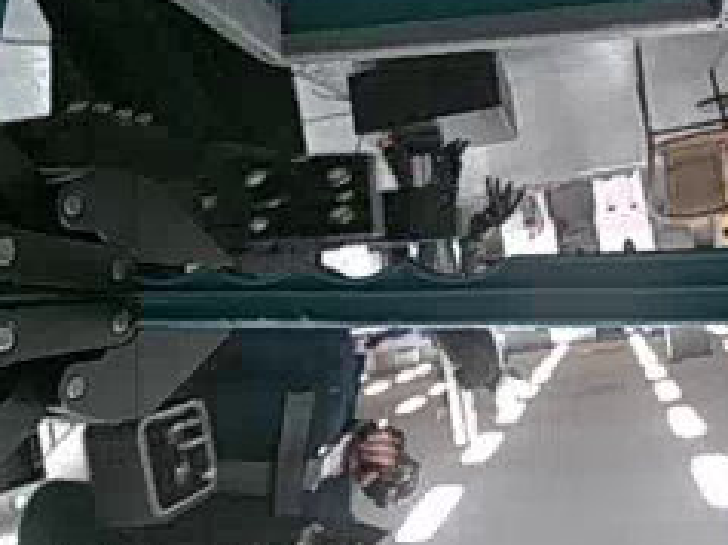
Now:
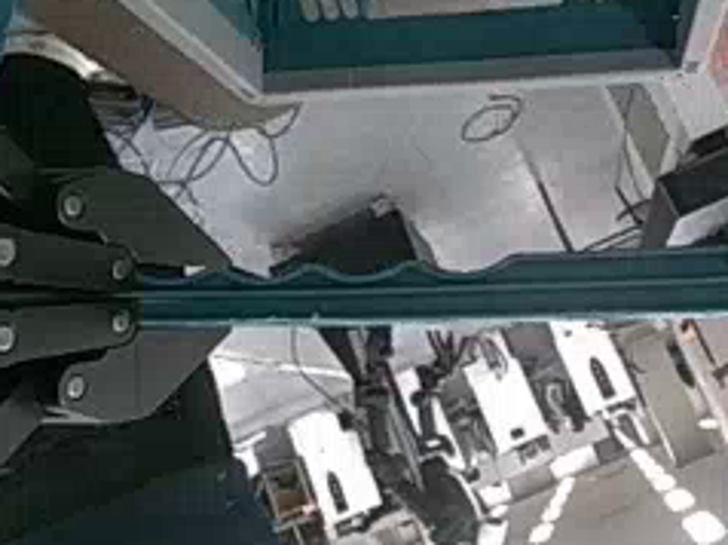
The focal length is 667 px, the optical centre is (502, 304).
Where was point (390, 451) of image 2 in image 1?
hidden
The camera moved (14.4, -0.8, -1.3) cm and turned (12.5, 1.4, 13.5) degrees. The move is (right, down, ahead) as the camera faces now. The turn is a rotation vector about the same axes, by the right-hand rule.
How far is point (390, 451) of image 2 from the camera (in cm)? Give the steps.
Same point in image 1: hidden, so can't triangulate
Depth by eye ≈ 252.3 cm
